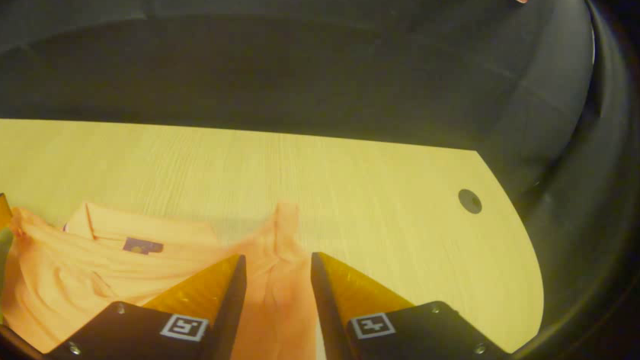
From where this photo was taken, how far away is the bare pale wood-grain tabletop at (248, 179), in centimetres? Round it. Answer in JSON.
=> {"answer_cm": 27}
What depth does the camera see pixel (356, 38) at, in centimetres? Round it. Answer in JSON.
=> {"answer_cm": 26}
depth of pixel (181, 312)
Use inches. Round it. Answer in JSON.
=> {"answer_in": 3}
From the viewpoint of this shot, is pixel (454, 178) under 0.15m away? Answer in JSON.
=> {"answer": false}
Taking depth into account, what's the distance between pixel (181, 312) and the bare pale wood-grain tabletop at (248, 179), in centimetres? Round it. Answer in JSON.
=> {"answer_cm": 21}
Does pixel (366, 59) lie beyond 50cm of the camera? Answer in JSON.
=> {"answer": false}
